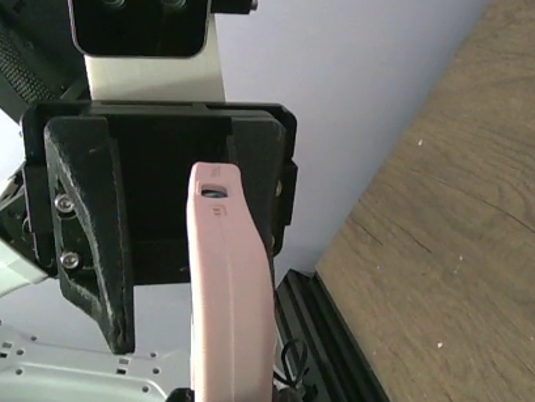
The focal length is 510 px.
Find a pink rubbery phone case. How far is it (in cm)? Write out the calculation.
Pixel: (232, 352)
Endpoints: (191, 356), (272, 354)
Span in the image = √((272 - 191)² + (356 - 354)²) = 81 px
Actual span ≈ 1.2 cm
Distance from the camera = focal length × actual span / span in the image = 510 × 1.2 / 81 = 7.6 cm
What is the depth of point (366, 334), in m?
0.519
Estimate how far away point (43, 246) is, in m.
0.200
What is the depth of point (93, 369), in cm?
43.6
